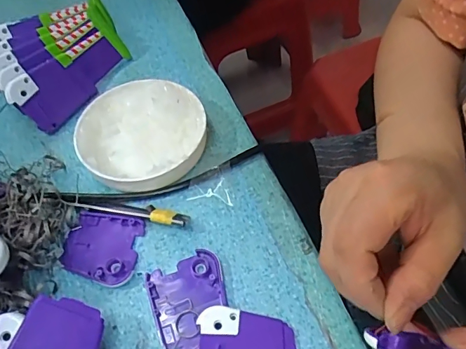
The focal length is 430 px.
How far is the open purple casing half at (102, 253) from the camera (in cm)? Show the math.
Opposite edges: (67, 237), (137, 259)
Actual size ≈ 5.6 cm
Apparent size = √((137 − 67)² + (259 − 237)²) = 73 px
Depth = focal length × actual size / apparent size = 430 × 5.6 / 73 = 33.0 cm
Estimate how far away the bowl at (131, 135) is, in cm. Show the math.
Opposite edges: (73, 135), (206, 135)
Actual size ≈ 11.2 cm
Apparent size = 206 − 73 = 133 px
Depth = focal length × actual size / apparent size = 430 × 11.2 / 133 = 36.2 cm
